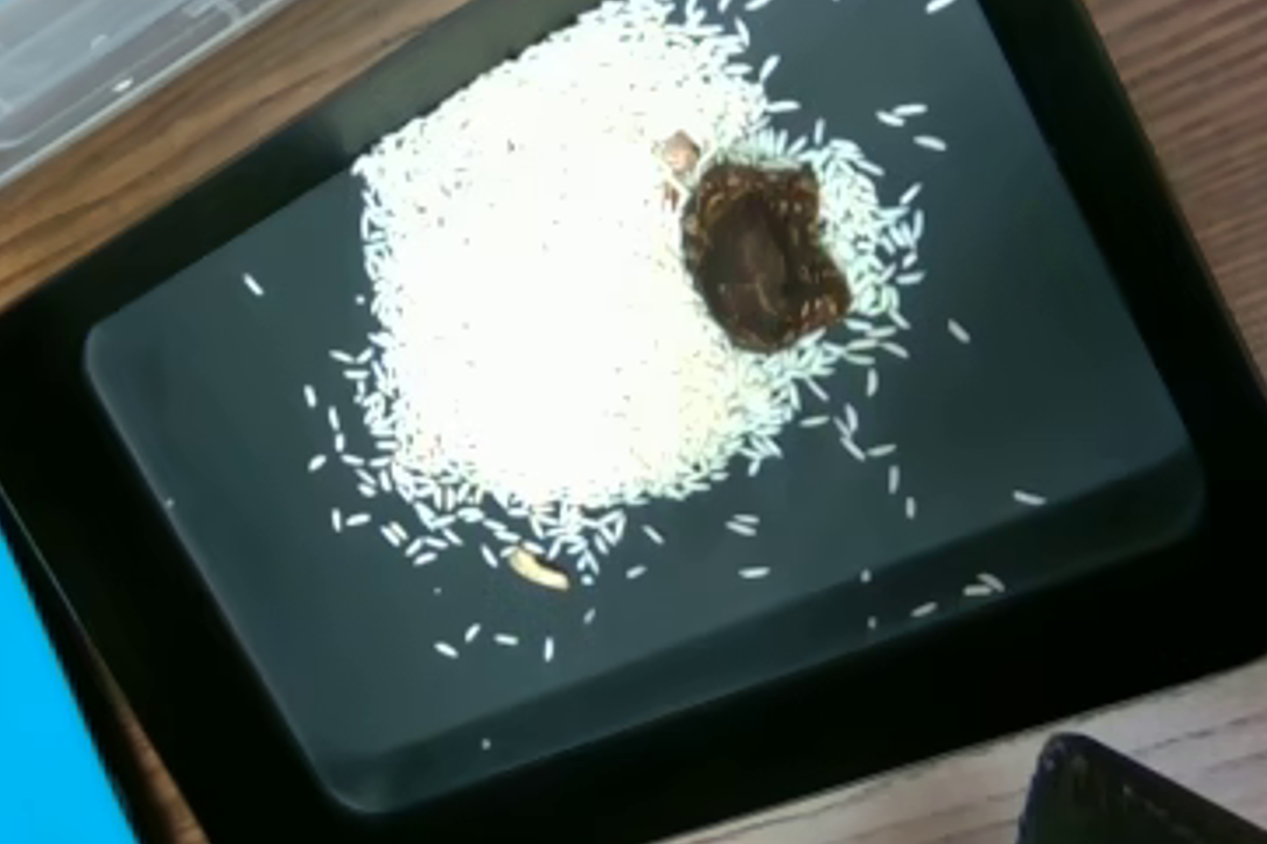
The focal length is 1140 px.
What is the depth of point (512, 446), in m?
0.293
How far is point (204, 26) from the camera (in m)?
0.283
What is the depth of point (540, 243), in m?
0.275
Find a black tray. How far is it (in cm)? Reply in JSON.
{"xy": [400, 779], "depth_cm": 33.1}
